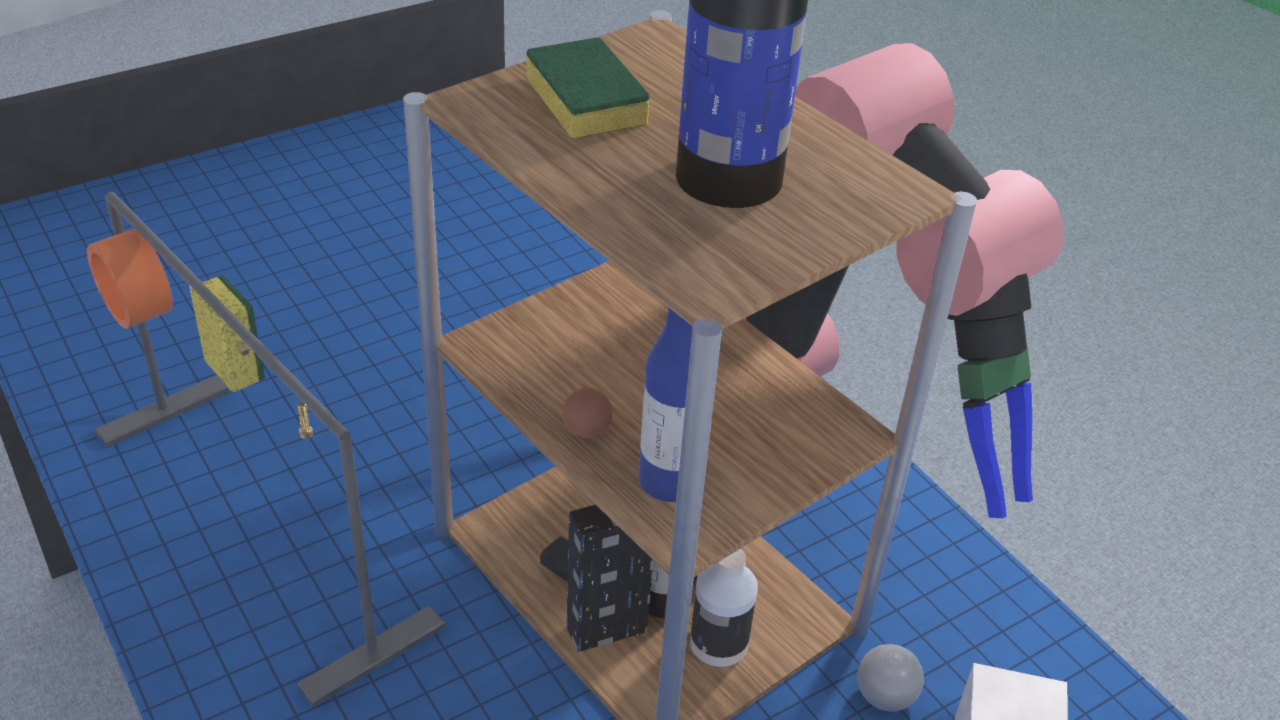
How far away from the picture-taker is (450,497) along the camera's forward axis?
1.514m

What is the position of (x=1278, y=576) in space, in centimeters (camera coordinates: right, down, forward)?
(121.5, 41.2, 260.0)

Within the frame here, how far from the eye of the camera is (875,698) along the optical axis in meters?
1.370

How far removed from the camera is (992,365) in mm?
1324

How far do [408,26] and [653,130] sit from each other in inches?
44.90

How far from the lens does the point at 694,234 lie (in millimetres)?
1056

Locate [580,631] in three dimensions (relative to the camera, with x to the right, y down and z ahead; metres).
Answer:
(-0.061, 0.279, 1.404)

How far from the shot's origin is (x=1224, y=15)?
440.3cm

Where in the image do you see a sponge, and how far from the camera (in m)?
[587, 87], 1.159 m

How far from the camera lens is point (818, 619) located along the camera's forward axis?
58.04 inches

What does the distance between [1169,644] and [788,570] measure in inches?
49.53

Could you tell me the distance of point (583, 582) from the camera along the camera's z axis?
4.441 ft

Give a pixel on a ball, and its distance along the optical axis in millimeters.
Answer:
(587, 412), 1243 millimeters

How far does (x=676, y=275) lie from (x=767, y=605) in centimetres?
58.5

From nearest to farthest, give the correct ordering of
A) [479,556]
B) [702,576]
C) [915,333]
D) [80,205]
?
[702,576]
[479,556]
[80,205]
[915,333]

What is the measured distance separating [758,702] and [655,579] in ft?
0.536

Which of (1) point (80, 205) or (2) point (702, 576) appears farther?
(1) point (80, 205)

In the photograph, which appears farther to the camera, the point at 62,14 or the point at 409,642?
the point at 62,14

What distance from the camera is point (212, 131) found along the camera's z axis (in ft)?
6.910
